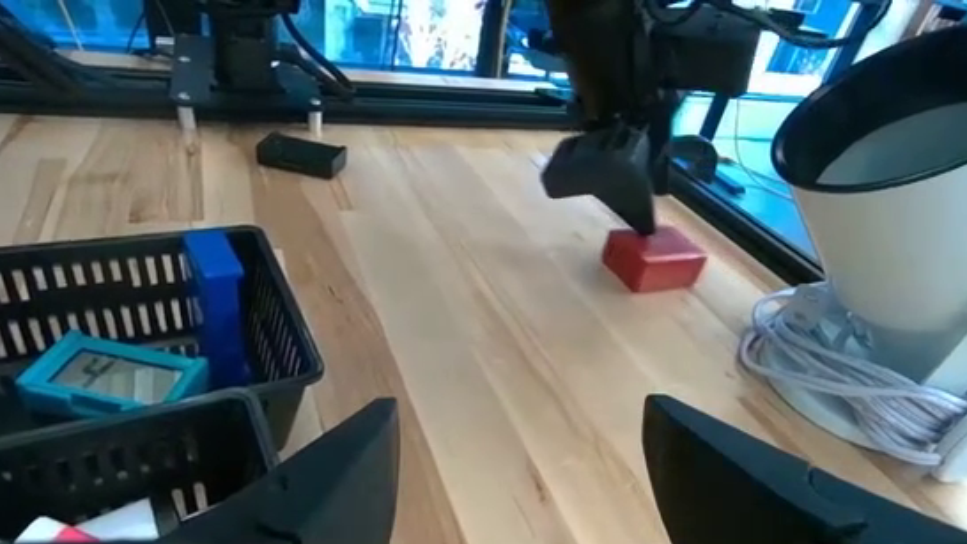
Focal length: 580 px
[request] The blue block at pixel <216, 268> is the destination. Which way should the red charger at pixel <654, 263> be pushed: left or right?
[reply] Left
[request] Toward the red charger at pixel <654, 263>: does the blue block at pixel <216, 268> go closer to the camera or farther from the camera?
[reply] Farther
